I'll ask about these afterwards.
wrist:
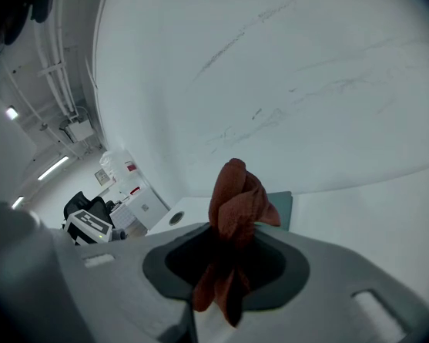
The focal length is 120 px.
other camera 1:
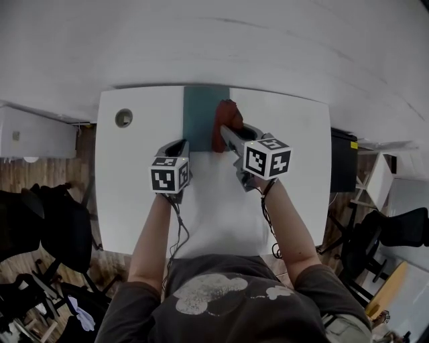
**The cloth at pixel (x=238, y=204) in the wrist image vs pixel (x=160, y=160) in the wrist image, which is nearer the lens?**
The cloth at pixel (x=238, y=204) in the wrist image.

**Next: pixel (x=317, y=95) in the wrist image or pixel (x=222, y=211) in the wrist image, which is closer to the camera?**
Pixel (x=222, y=211) in the wrist image.

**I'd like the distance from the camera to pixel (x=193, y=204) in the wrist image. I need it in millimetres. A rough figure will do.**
437 mm.

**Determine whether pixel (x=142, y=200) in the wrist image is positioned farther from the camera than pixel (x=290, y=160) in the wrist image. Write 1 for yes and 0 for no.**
1

